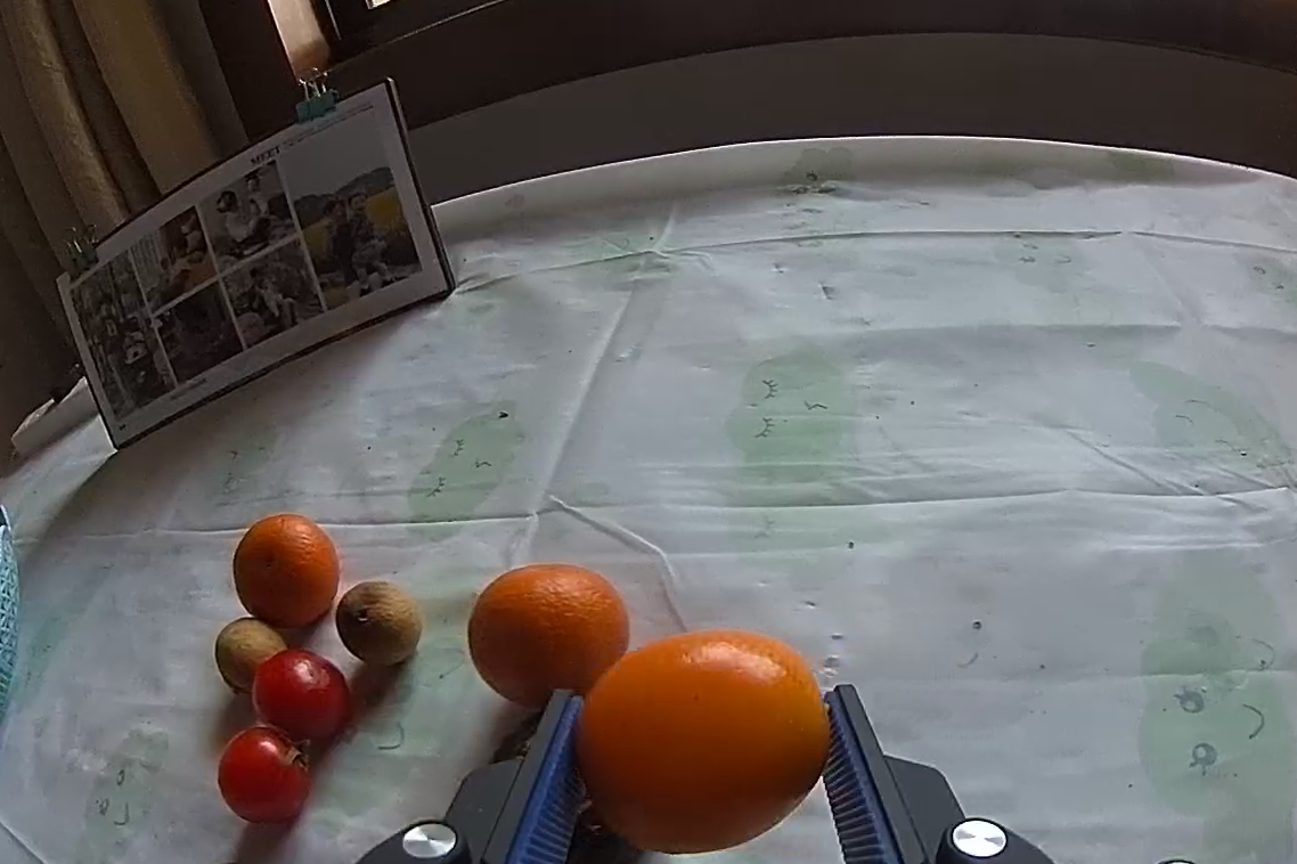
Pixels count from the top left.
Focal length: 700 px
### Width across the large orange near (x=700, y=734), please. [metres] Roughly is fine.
0.04

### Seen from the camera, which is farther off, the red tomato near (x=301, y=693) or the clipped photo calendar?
clipped photo calendar

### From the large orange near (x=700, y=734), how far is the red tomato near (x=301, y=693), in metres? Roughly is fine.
0.13

